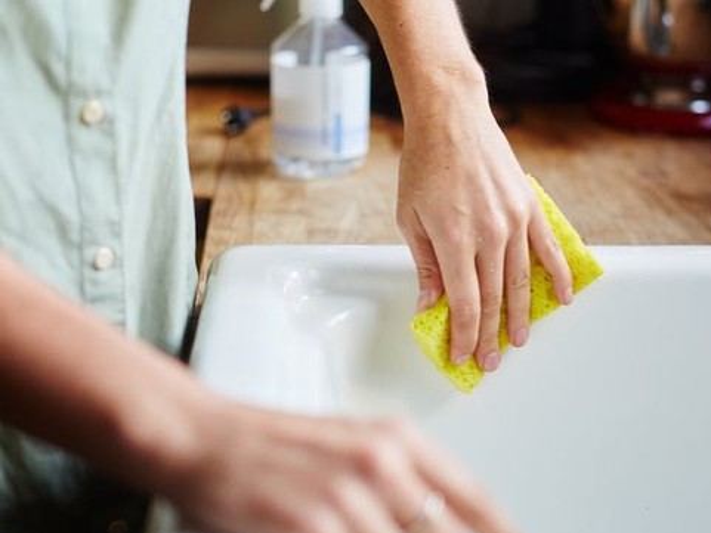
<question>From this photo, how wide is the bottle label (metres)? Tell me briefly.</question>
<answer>Maybe 0.07 metres.</answer>
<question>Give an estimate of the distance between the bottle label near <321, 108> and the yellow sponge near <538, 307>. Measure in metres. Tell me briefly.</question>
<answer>Approximately 0.36 metres.</answer>
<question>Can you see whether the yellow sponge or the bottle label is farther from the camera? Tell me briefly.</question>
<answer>The bottle label is more distant.</answer>
